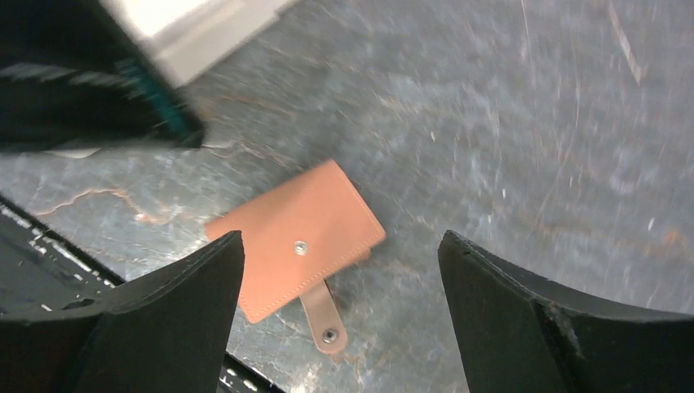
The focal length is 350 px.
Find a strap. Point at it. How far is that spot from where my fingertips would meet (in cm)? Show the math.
Where the fingertips would meet: pixel (341, 237), depth ≈ 15.0 cm
Strap: pixel (328, 332), depth ≈ 25.8 cm
Ahead = object depth - fingertip depth = 25.8 - 15.0 = 10.8 cm
Right of the fingertips ≈ -1.1 cm
Down from the fingertips ≈ 8.1 cm
Total distance = sqrt(ahead^2 + right^2 + down^2) = sqrt(10.8^2 + (-1.1)^2 + 8.1^2) = 13.5 cm
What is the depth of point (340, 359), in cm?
25.9
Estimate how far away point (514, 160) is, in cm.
28.4
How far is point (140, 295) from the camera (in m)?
0.081
